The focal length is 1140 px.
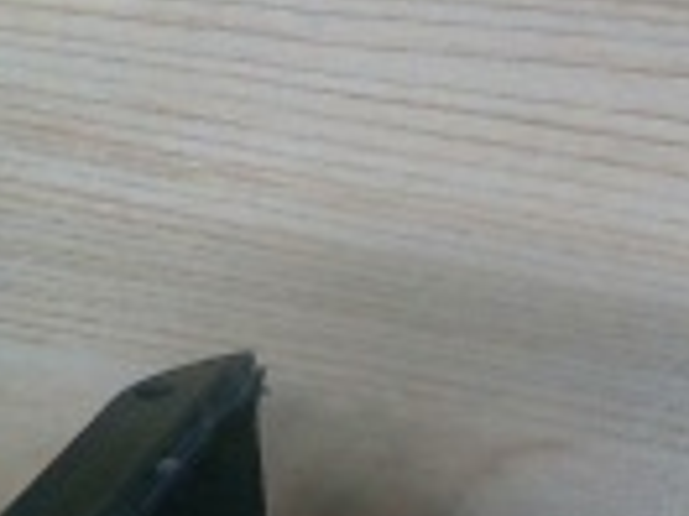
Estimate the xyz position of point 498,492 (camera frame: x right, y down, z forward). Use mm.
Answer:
(15, 23, 107)

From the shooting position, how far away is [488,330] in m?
0.118

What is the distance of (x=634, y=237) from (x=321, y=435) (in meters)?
0.041

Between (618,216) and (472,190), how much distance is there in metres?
0.017

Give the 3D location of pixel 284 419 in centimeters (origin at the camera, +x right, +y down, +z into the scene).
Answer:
(-0.6, 1.6, 11.5)

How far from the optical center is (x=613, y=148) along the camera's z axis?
0.130 m

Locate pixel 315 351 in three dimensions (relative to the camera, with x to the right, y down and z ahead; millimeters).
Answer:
(-3, 10, 119)

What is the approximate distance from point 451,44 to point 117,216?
4.5 centimetres

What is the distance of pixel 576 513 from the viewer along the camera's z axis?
105 mm

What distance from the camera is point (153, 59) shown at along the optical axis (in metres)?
0.147

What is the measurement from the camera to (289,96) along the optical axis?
0.461 feet

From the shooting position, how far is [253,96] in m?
0.141

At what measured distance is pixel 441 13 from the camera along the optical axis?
146 mm

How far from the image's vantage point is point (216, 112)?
0.461 ft

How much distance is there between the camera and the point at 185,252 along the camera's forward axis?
129 mm
